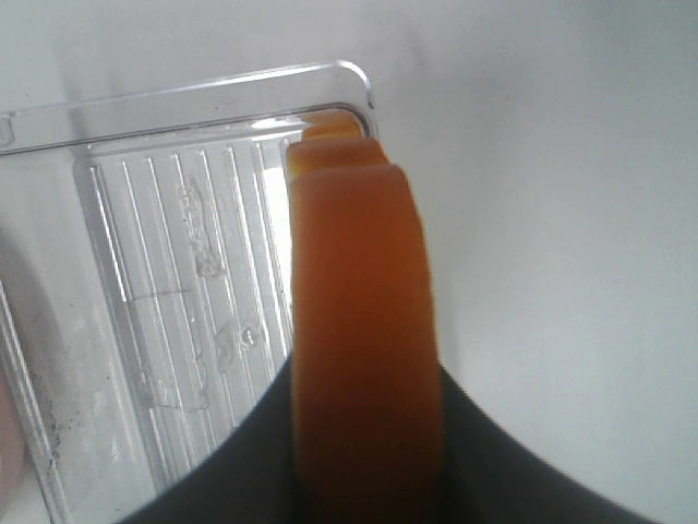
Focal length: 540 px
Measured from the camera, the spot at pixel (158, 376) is 23 centimeters away.
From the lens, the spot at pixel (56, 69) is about 21 centimeters away.
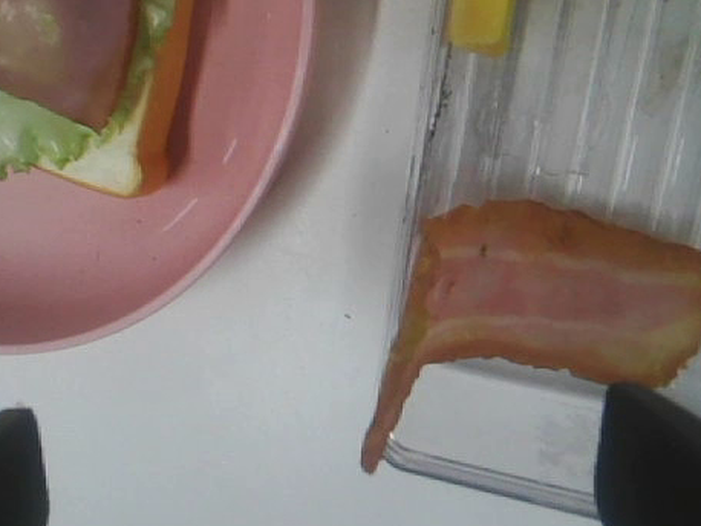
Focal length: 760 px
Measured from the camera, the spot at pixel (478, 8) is 13 centimeters away.
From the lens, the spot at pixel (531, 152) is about 21 centimeters away.
